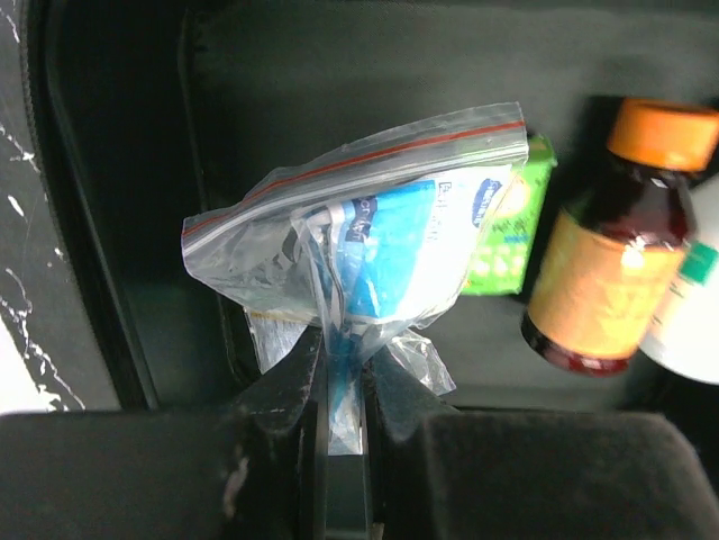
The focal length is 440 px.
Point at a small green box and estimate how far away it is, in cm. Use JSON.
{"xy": [498, 264], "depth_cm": 17.5}
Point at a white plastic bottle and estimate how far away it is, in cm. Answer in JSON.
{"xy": [682, 334], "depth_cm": 17.0}
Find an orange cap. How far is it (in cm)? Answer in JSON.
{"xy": [657, 134], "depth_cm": 13.5}
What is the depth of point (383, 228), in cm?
10.9
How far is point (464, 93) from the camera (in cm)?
16.6
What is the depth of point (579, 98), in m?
0.162
